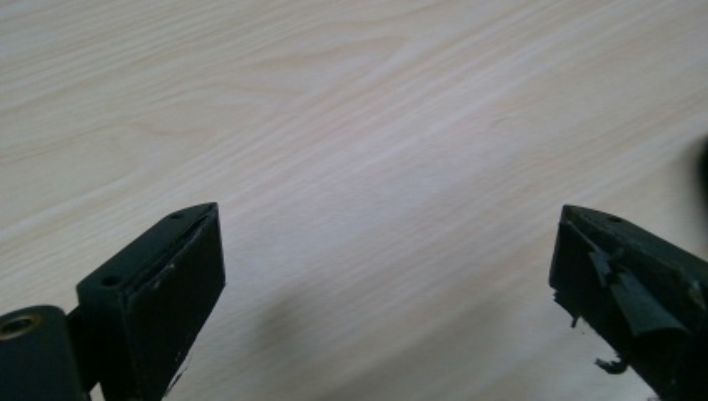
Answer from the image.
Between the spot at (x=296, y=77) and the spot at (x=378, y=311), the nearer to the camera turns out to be the spot at (x=378, y=311).
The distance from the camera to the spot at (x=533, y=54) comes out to 16.3cm.
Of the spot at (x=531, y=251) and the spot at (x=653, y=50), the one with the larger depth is the spot at (x=653, y=50).
